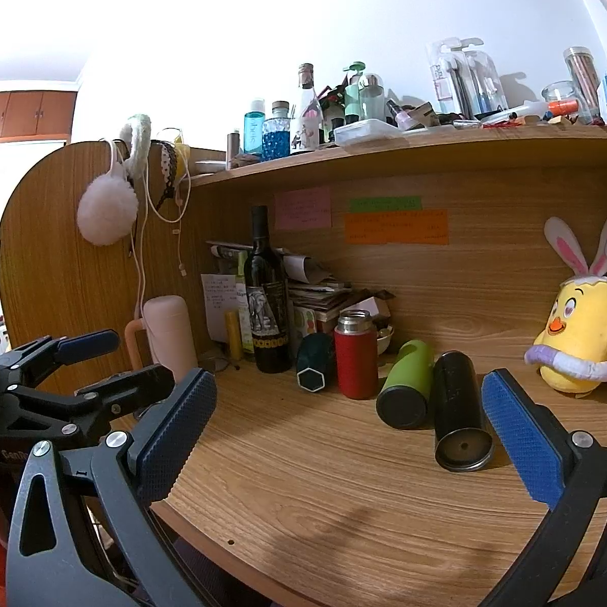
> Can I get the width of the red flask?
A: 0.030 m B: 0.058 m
B
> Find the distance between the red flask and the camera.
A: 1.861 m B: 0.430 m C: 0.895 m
B
